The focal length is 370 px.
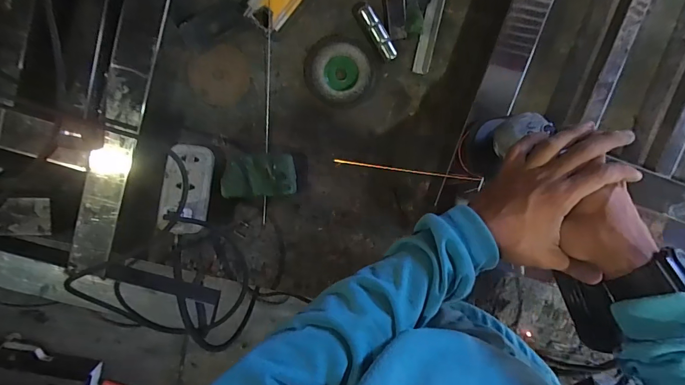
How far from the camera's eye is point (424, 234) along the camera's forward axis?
0.351 m

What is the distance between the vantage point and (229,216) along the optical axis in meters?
0.536

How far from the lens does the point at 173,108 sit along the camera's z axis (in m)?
0.507

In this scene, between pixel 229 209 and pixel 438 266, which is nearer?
pixel 438 266

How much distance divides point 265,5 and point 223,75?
10.9 cm

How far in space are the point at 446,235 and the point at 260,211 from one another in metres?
0.303

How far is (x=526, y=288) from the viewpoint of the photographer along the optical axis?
0.591 meters

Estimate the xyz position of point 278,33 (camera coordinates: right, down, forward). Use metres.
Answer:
(-0.088, -0.218, 0.513)

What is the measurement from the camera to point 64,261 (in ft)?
1.611

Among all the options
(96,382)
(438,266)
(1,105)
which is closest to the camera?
(438,266)

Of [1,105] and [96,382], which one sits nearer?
[1,105]

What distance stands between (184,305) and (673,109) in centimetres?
71.8

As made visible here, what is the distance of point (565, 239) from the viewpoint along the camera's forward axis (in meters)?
0.353

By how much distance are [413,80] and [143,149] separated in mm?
378

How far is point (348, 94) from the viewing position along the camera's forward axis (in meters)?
0.519

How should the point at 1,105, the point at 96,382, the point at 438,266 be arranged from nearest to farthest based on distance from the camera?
1. the point at 438,266
2. the point at 1,105
3. the point at 96,382

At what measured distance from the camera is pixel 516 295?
58.9 cm

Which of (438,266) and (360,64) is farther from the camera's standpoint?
(360,64)

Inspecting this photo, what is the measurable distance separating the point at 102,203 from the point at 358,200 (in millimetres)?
341

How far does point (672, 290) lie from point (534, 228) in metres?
0.105

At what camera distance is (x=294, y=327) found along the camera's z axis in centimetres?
31.2

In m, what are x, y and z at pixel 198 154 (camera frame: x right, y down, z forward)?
(-0.196, -0.052, 0.507)

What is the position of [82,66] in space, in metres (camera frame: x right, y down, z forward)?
(-0.306, -0.149, 0.439)
